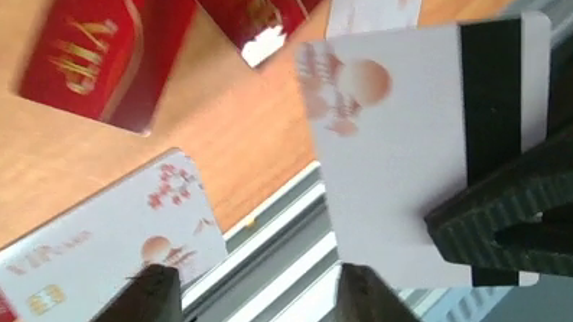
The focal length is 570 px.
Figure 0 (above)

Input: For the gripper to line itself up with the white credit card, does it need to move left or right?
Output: Left
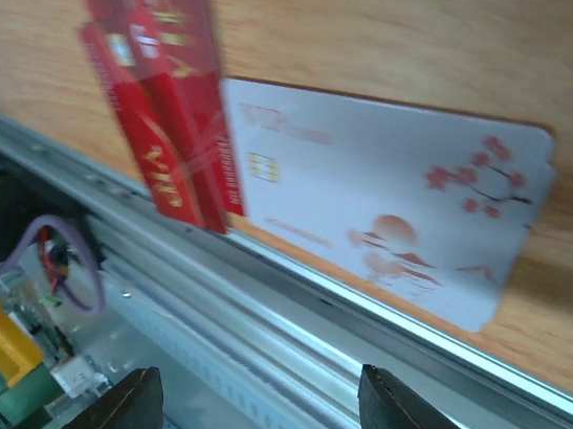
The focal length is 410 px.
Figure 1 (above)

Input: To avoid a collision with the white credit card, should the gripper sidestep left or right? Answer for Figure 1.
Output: Left
